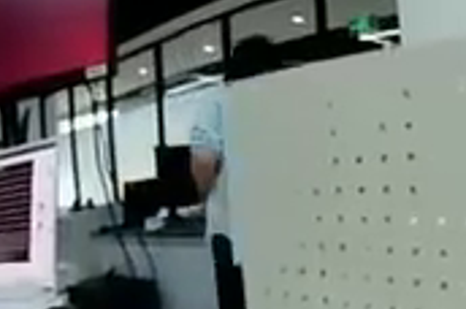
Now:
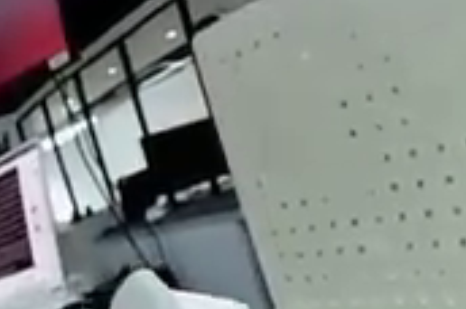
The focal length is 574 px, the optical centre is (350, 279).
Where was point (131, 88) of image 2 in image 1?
[157, 92]
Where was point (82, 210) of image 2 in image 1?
[84, 200]
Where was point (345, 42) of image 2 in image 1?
[375, 128]
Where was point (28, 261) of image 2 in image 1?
[24, 255]
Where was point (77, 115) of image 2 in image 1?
[100, 105]
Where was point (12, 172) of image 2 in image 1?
[27, 163]
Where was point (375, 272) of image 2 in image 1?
out of view
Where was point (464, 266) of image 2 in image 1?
out of view
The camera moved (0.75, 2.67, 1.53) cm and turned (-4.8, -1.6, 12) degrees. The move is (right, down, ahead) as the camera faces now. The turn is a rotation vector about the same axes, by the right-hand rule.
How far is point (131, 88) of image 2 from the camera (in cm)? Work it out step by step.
Same point in image 1: (157, 92)
Lens distortion: too large to triangulate
Depth by eye ≈ 498.2 cm
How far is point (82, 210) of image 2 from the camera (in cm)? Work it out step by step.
Same point in image 1: (84, 200)
Lens distortion: too large to triangulate
Depth by eye ≈ 585.7 cm
